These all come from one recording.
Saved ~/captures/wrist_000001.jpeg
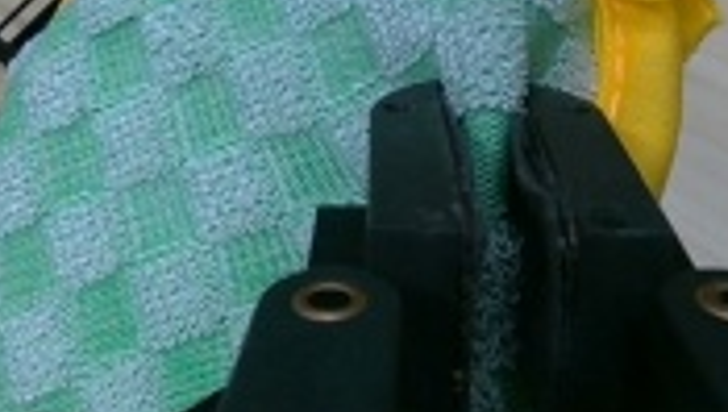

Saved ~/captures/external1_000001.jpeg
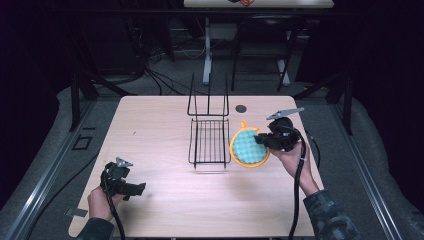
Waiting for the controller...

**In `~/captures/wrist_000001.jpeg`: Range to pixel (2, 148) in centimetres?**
14.8 cm.

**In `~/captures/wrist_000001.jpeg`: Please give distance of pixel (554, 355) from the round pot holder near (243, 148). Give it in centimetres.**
5.9 cm.

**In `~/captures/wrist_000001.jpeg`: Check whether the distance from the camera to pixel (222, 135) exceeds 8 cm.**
Yes.

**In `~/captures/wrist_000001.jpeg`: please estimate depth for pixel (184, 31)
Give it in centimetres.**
13.6 cm.

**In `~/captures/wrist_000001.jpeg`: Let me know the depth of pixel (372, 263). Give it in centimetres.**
7.9 cm.

